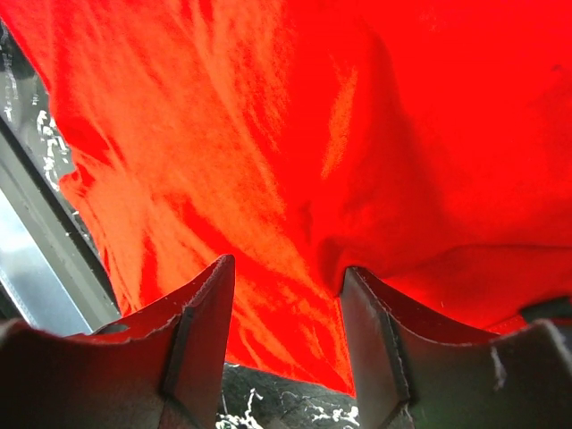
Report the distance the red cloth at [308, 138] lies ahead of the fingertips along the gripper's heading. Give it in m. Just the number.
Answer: 0.040
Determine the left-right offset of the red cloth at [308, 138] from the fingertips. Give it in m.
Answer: right 0.010
